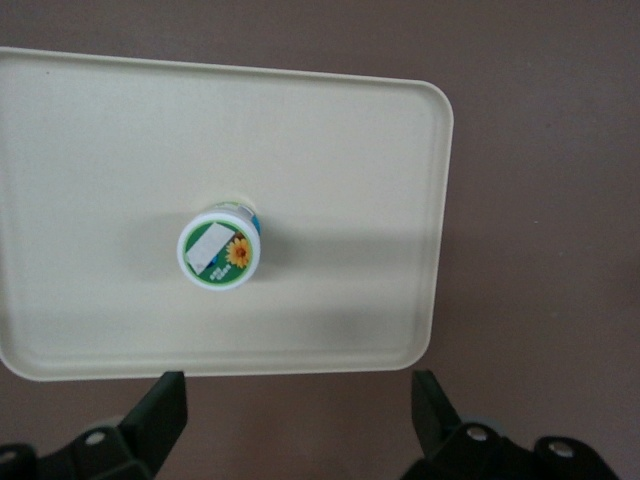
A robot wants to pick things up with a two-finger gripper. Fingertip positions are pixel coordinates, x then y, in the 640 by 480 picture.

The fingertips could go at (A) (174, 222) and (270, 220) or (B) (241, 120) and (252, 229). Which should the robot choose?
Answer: A

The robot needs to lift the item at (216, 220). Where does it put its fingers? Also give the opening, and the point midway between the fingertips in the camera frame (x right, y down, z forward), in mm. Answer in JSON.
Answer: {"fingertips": [[175, 219], [269, 263]], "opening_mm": 76, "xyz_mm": [-75, 1, 287]}

